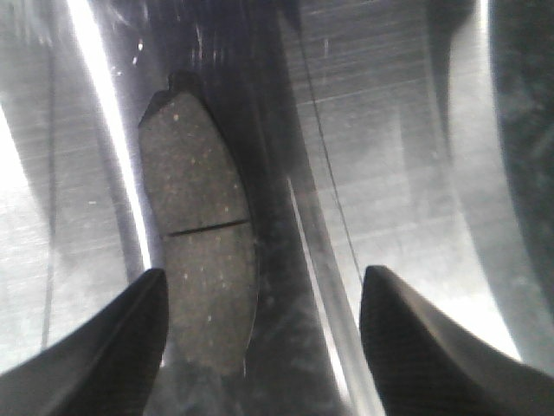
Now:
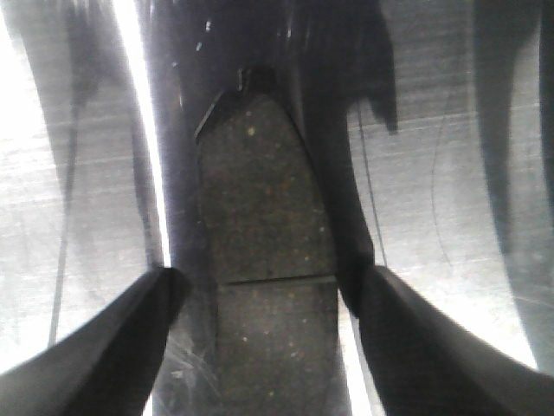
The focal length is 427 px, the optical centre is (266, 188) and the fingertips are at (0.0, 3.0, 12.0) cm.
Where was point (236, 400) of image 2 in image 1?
[183, 326]
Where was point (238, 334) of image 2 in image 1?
[180, 272]
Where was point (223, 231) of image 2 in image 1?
[162, 194]
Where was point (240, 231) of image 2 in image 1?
[174, 193]
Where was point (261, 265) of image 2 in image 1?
[193, 217]
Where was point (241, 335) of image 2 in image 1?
[183, 274]
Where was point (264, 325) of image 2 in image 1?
[199, 264]
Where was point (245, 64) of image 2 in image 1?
[170, 70]
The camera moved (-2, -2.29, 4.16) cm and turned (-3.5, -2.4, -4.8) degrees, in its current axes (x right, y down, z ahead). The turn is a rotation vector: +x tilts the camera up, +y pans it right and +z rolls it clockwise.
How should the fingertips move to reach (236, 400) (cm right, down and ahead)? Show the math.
Same point in image 1: (183, 326)
Lens distortion: small
Corrected for the turn = (183, 326) rotated by (3.5, 2.4, 4.8) degrees = (193, 290)
Shift in y = 290 − 400 = -110 px
Pixels from centre = 290 − 188 = 102 px
Depth = (focal length × move down − pixels from centre × move ahead) ÷ shift = (427 × (-2.29) − 102 × 4.16) ÷ (-110) = (-977.83 − 424.32) ÷ (-110) = -1402.15 ÷ (-110) = 12.7 cm
Right of the camera = (x − centre x) × depth ÷ focal length = (236 − 266) × 12.7 ÷ 427 = -0.9 cm
Down from the camera = (y − centre y) × depth ÷ focal length = (400 − 188) × 12.7 ÷ 427 = 6.3 cm
Offset = (right, down, depth) − fingertips = (-0.9, 6.3, 12.7) − (0.0, 3.0, 12.0) = (-0.9, 3.3, 0.7) cm
If I closed now, would that point be between the fingertips? no
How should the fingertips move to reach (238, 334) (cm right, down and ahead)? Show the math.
Same point in image 1: (180, 272)
Lens distortion: small
Corrected for the turn = (180, 272) rotated by (3.5, 2.4, 4.8) degrees = (194, 238)
Shift in y = 238 − 334 = -96 px
Pixels from centre = 238 − 188 = 50 px
Depth = (focal length × move down − pixels from centre × move ahead) ÷ shift = (427 × (-2.29) − 50 × 4.16) ÷ (-96) = (-977.83 − 208) ÷ (-96) = -1185.83 ÷ (-96) = 12.4 cm
Right of the camera = (x − centre x) × depth ÷ focal length = (238 − 266) × 12.4 ÷ 427 = -0.8 cm
Down from the camera = (y − centre y) × depth ÷ focal length = (334 − 188) × 12.4 ÷ 427 = 4.2 cm
Offset = (right, down, depth) − fingertips = (-0.8, 4.2, 12.4) − (0.0, 3.0, 12.0) = (-0.8, 1.2, 0.4) cm
If I closed now, would that point be between the fingertips? maybe
